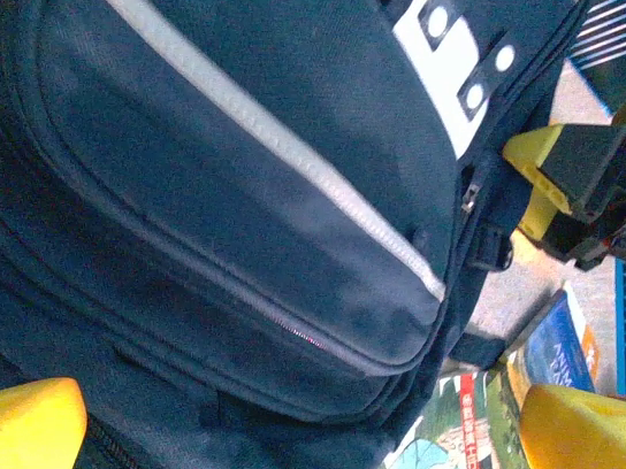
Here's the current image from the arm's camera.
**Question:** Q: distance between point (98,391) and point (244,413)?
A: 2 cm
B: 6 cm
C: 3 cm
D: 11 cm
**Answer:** B: 6 cm

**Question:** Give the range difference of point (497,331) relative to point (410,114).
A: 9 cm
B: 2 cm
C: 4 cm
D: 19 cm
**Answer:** D: 19 cm

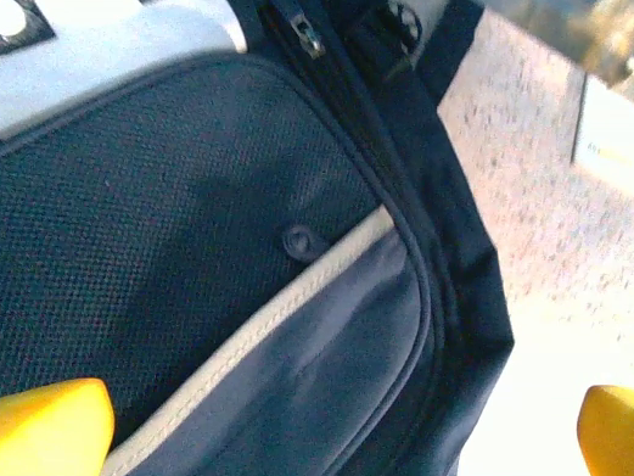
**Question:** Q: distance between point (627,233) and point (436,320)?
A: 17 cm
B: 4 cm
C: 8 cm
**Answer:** A: 17 cm

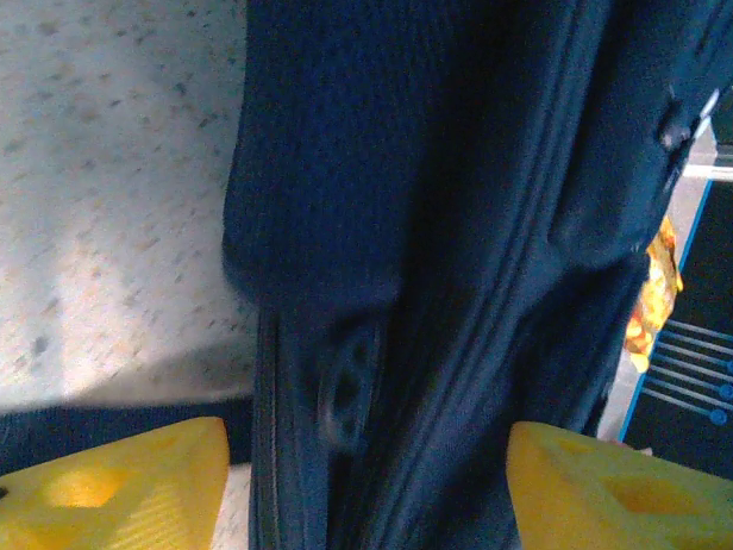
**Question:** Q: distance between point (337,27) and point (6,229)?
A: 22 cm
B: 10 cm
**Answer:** B: 10 cm

